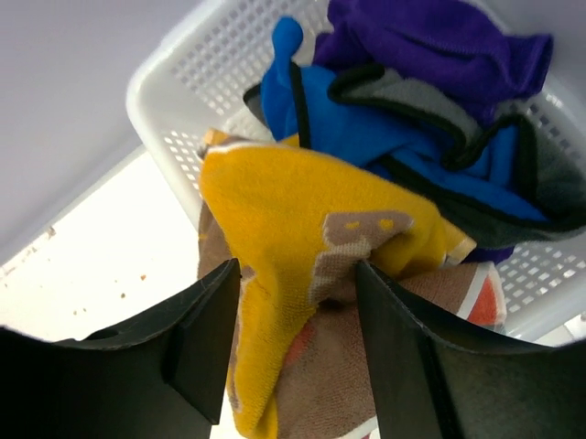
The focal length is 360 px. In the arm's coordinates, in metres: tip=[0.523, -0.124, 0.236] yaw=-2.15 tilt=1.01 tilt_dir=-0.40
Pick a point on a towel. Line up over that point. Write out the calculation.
Towel: pixel (442, 43)
Going straight down, the gripper lands at: (315, 267)
Gap right in the picture ≈ 0.073 m
Gap up in the picture ≈ 0.148 m
Picture right, in the arm's axes = (cos(yaw), sin(yaw)) = (cos(-2.15), sin(-2.15)) = (-0.547, -0.837)
Picture up, in the arm's axes = (-sin(yaw), cos(yaw)) = (0.837, -0.547)
Move = gap right × picture right + gap up × picture up = 0.073 × (-0.547, -0.837) + 0.148 × (0.837, -0.547) = (0.084, -0.142) m
Target = tip + move = (0.523, -0.124) + (0.084, -0.142) = (0.607, -0.266) m
Distance to move = √(0.084² + (-0.142)²) = 0.165 m
Lined up to begin with (within 0.02 m)? 0.165 ≥ 0.02, so no
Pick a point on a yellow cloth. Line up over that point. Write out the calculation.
Yellow cloth: pixel (294, 209)
Going straight down, the gripper lands at: (315, 267)
Gap right in the picture ≈ -0.011 m
Gap up in the picture ≈ 0.029 m
Picture right, in the arm's axes = (cos(yaw), sin(yaw)) = (cos(-2.15), sin(-2.15)) = (-0.547, -0.837)
Picture up, in the arm's axes = (-sin(yaw), cos(yaw)) = (0.837, -0.547)
Move = gap right × picture right + gap up × picture up = -0.011 × (-0.547, -0.837) + 0.029 × (0.837, -0.547) = (0.030, -0.007) m
Target = tip + move = (0.523, -0.124) + (0.030, -0.007) = (0.553, -0.131) m
Distance to move = √(0.030² + (-0.007)²) = 0.031 m
Lined up to begin with (within 0.02 m)? 0.031 ≥ 0.02, so no
